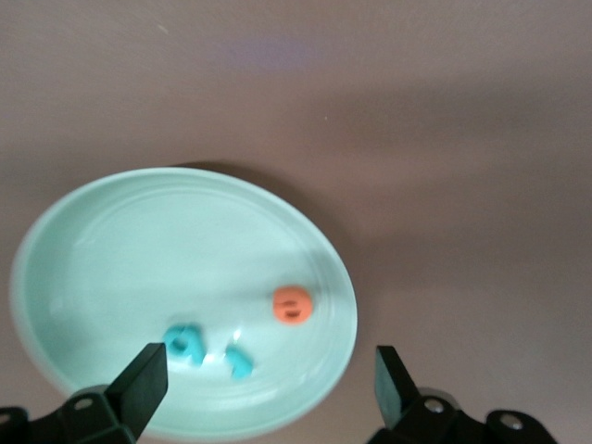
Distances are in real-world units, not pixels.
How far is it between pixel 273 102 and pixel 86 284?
0.161m

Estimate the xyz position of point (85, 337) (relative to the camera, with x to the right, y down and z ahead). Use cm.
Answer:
(-14.0, 7.7, 23.7)

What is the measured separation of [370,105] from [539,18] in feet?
0.286

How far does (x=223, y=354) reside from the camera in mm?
249

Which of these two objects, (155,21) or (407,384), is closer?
(407,384)

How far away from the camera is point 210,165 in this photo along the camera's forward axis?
0.651 ft

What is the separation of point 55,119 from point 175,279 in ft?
0.361

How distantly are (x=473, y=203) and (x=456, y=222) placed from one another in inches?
0.58

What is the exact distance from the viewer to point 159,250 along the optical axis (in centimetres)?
21.5

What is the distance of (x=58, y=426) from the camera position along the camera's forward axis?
0.099m

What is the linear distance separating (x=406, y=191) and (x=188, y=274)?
14.0 cm

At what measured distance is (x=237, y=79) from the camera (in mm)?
180

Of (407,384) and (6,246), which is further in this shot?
(6,246)

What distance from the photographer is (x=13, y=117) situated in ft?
0.615

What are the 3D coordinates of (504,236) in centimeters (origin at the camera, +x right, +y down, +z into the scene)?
(12.7, 0.9, 21.6)

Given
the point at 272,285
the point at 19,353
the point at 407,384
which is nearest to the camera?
the point at 407,384

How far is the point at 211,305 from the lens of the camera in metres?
0.233

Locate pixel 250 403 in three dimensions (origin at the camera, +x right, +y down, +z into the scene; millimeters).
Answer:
(-33, 131, 257)

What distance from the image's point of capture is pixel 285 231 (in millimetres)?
206

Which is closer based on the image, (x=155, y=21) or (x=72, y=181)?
(x=155, y=21)

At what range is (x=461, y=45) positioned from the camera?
0.173 m

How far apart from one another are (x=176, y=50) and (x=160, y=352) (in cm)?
14.0

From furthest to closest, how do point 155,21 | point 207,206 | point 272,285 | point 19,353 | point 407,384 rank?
point 19,353, point 272,285, point 207,206, point 155,21, point 407,384
